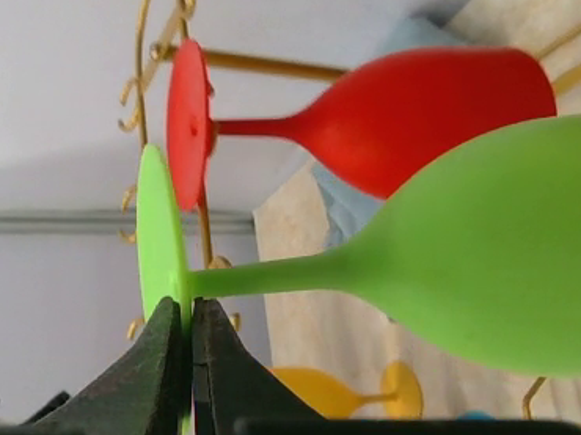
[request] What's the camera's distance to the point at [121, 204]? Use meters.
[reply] around 0.995 m
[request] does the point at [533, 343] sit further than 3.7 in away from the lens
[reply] yes
